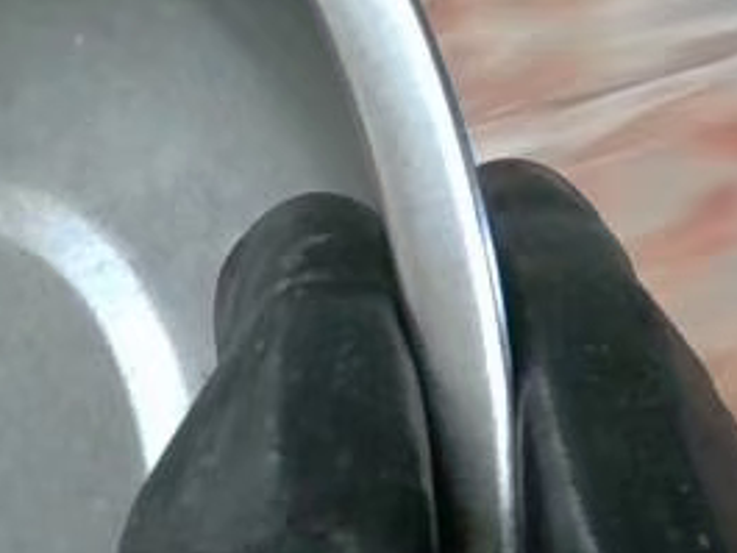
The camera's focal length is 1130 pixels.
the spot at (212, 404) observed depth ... 2.6 in
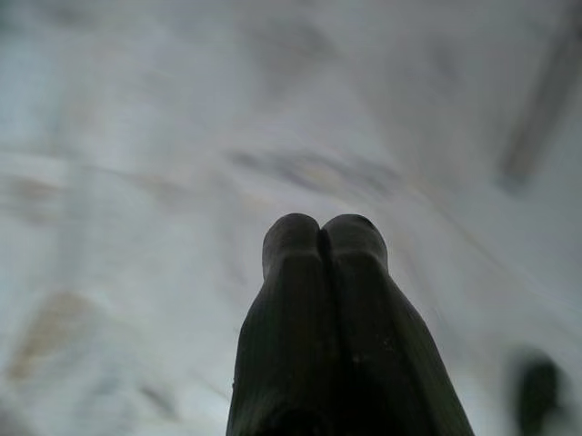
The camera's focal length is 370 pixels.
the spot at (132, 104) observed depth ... 35.9 in
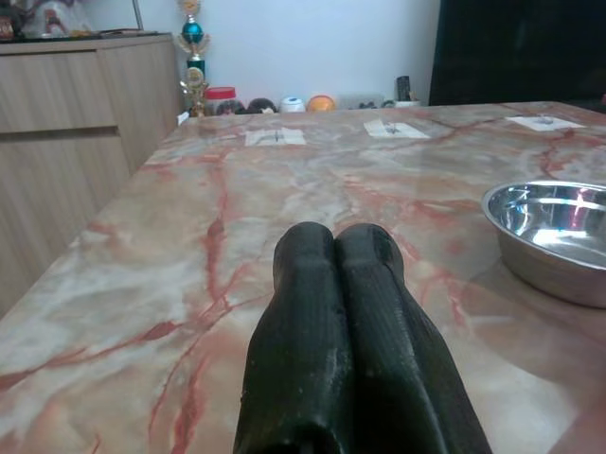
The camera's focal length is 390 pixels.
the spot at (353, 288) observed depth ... 2.9 in
